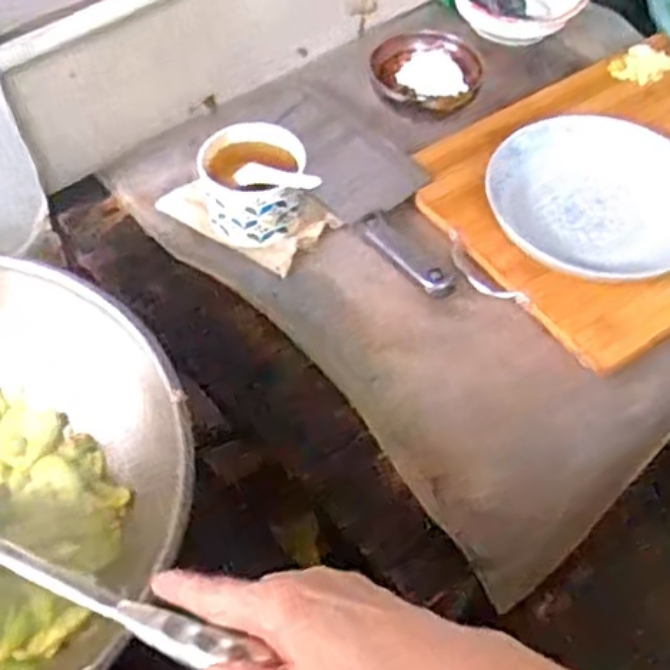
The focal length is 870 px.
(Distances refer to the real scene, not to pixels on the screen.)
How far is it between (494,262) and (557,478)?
19.6 cm

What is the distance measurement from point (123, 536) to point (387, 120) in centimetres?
49.7

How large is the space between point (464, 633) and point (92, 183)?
609 millimetres

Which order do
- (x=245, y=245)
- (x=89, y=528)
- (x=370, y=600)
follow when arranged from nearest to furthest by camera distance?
(x=370, y=600)
(x=89, y=528)
(x=245, y=245)

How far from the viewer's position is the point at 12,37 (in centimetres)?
67.7

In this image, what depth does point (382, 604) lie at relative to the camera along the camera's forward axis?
35.4cm

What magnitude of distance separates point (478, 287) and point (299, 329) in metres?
0.16

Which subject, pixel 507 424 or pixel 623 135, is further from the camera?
pixel 623 135

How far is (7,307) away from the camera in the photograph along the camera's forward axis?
633 millimetres

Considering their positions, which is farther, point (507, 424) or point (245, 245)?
point (245, 245)

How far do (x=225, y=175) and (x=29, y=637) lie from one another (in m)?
0.40

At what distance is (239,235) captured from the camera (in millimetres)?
747

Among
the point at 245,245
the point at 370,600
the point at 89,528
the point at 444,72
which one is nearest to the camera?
the point at 370,600

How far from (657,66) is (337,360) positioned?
0.47 m

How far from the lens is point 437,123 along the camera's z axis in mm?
864

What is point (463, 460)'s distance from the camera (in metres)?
0.65

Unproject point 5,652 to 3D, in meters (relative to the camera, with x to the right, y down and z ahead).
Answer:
(-0.192, 0.185, 0.521)

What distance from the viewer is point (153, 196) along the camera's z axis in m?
0.78

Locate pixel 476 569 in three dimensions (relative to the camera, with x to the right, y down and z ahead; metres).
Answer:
(0.098, 0.162, 0.600)

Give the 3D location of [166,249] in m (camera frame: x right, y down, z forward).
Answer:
(-0.145, -0.074, 0.764)

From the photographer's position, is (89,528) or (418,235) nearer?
(89,528)

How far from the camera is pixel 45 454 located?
603 millimetres

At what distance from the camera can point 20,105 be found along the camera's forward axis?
2.381ft
